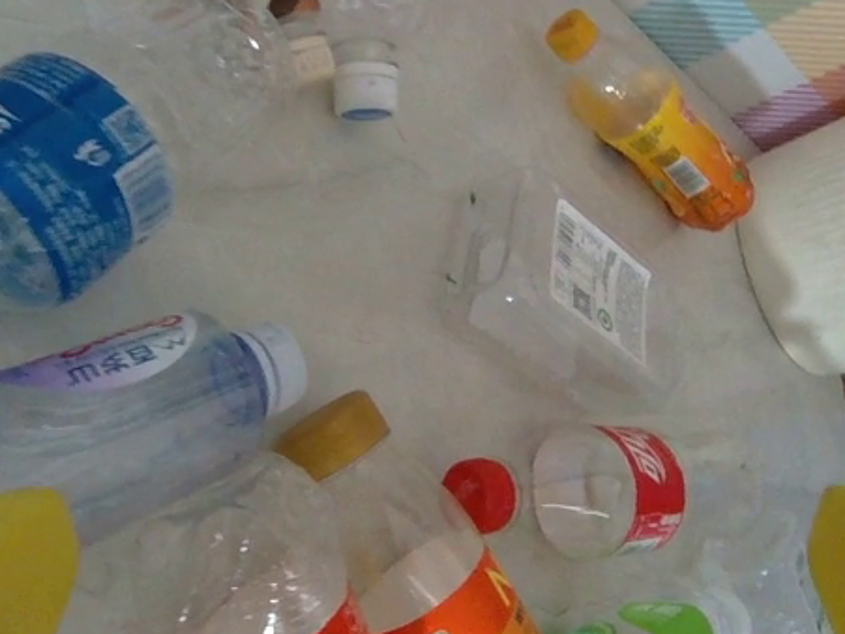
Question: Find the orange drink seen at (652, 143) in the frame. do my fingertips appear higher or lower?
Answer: lower

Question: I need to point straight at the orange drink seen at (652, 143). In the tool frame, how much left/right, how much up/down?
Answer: right: 5.8 inches, down: 3.3 inches

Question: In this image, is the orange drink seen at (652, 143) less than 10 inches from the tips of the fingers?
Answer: no

